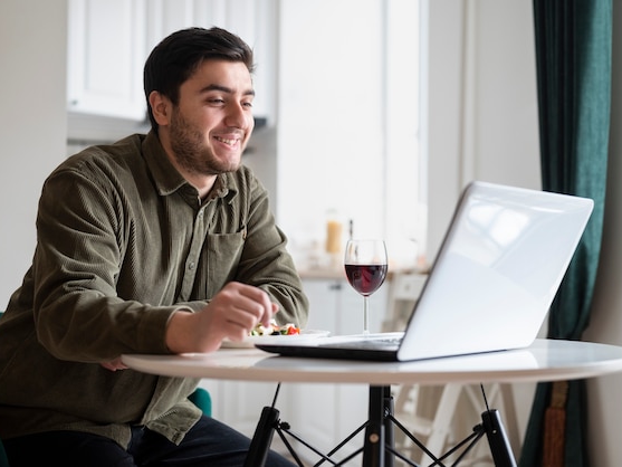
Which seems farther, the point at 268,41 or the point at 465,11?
the point at 268,41

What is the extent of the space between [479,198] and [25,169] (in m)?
2.08

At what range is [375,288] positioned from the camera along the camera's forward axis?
1.56 metres

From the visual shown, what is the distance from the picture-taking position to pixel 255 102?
15.9ft

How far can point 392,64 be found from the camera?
4.72 m

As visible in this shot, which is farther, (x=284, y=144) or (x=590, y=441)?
(x=284, y=144)

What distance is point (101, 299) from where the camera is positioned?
4.35ft

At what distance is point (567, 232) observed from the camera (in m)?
1.35

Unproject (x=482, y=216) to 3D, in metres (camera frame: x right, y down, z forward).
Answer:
(0.22, -0.02, 1.12)

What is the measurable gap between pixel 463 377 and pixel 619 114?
1732 millimetres

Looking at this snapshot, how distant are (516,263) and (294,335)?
42 centimetres

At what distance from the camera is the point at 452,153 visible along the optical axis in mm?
3482

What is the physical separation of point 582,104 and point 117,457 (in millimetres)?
1670

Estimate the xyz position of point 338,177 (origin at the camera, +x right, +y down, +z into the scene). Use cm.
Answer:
(15, -31, 488)

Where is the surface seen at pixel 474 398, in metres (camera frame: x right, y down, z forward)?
(0.60, 0.60, 3.21)

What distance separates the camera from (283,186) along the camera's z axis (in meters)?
4.83

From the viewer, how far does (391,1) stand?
470cm

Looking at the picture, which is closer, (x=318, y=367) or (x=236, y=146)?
(x=318, y=367)

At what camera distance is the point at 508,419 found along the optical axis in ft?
10.1

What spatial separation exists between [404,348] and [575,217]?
1.28 feet

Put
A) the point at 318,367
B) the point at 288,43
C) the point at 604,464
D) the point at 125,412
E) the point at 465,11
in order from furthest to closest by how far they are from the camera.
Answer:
the point at 288,43 → the point at 465,11 → the point at 604,464 → the point at 125,412 → the point at 318,367

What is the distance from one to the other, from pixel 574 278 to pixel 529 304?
131cm

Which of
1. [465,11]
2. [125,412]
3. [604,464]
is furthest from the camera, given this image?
[465,11]
